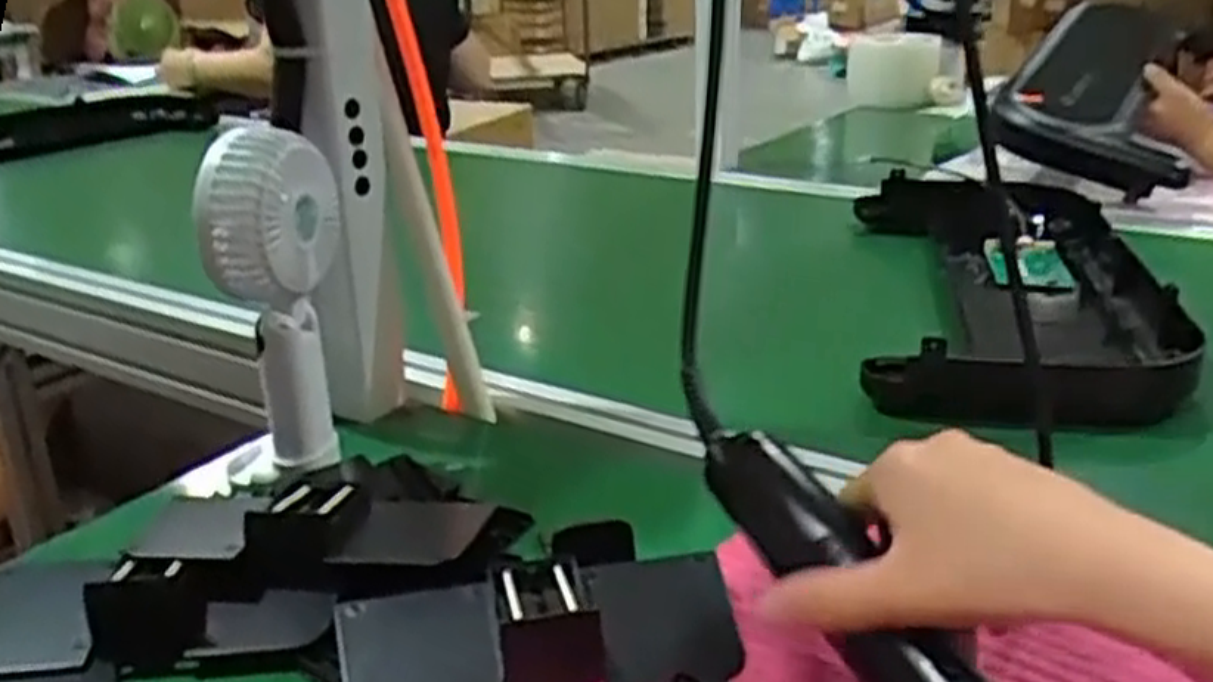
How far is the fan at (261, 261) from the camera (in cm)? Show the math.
Opposite edges: (276, 128), (276, 464)
Physical span ~ 17.7 cm
Apparent span = 464 - 128 = 336 px
Focal length ~ 1100 px
Depth = focal length * physical span / apparent span = 1100 * 17.7 / 336 = 57.9 cm
